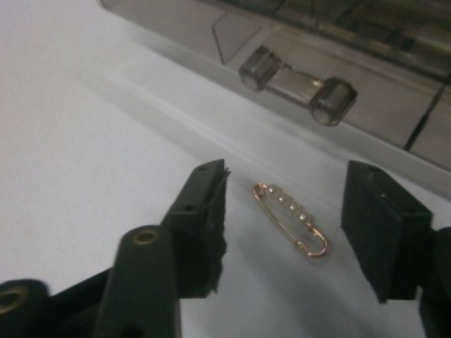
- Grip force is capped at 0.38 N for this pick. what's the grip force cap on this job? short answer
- 0.38 N
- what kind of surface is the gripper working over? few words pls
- plain white surface
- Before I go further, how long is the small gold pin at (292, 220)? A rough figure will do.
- 39 mm
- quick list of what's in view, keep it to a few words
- gold safety pin with beads, clear plastic case, black gripper fingers
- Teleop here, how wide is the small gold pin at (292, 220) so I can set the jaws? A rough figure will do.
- 12 mm
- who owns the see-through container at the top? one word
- Unknown
